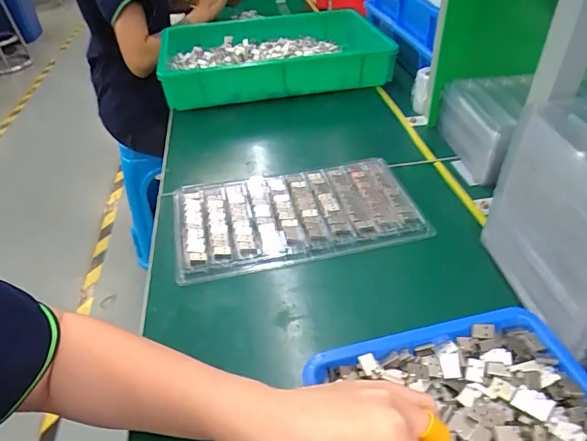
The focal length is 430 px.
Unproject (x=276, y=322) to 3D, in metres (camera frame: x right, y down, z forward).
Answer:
(-0.017, 0.100, 0.421)

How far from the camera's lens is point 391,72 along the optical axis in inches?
31.45

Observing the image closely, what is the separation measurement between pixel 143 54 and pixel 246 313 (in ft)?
2.669

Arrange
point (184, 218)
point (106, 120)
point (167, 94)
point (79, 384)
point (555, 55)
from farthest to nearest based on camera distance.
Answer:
point (106, 120)
point (167, 94)
point (184, 218)
point (555, 55)
point (79, 384)

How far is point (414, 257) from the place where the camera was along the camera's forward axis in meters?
0.478

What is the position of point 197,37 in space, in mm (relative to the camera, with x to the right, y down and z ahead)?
(-206, -393, 924)

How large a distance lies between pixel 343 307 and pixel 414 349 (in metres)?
0.087

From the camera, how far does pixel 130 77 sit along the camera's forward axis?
1.087 metres

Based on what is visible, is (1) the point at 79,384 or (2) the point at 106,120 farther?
(2) the point at 106,120

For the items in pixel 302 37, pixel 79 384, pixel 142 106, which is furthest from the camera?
pixel 142 106

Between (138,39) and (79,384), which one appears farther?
(138,39)

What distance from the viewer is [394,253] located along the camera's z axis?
0.485 meters

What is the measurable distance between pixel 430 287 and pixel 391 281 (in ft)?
0.136

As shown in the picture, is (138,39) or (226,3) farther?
(226,3)

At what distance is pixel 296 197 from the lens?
0.557m

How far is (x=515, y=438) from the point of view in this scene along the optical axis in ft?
0.994

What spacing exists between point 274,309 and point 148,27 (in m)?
0.904

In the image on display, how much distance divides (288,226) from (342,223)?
65mm

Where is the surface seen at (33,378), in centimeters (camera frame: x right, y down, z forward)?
(-18.6, 11.3, 30.7)

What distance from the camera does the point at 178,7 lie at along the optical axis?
4.376 ft

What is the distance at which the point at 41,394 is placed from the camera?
338 mm

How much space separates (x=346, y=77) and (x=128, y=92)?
61.9 centimetres

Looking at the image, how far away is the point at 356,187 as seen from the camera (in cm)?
56.0
